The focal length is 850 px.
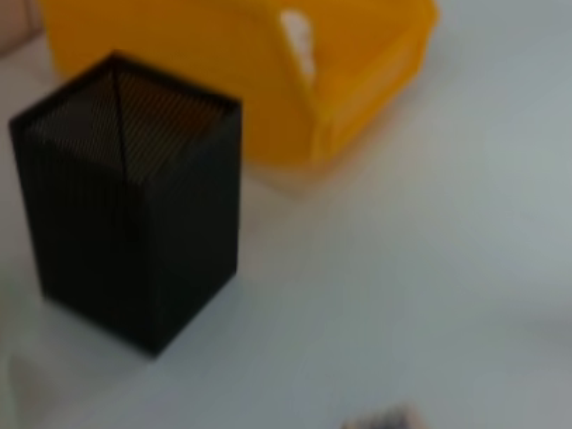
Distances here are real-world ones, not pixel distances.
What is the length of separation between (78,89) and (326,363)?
6.77 inches

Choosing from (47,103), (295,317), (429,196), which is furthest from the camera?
(429,196)

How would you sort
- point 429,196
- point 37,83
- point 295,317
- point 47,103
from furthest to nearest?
1. point 37,83
2. point 429,196
3. point 295,317
4. point 47,103

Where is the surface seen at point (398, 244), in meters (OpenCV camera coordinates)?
(0.061, 0.016, 0.474)

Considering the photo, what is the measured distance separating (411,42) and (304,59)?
65mm

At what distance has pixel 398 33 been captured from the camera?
1.742 feet

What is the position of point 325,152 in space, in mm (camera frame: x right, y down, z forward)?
(21, -34, 471)

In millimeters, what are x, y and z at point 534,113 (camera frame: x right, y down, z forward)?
(162, -66, 579)

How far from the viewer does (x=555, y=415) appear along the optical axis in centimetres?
39.6

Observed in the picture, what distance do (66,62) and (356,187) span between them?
8.03 inches

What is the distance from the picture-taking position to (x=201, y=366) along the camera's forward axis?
398mm

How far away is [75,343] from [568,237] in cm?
27.3

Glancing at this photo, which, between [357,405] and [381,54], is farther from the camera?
[381,54]

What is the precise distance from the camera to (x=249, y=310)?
0.427 meters

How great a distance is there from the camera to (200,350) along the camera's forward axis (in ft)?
1.329

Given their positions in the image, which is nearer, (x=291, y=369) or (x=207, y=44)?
(x=291, y=369)

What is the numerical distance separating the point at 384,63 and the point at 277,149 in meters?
0.083

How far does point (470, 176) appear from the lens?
0.523 metres

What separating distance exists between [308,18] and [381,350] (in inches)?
9.47

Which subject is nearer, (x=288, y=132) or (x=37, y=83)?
(x=288, y=132)

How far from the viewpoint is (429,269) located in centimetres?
46.1

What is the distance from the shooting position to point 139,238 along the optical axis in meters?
0.345

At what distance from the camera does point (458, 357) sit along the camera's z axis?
1.365 ft
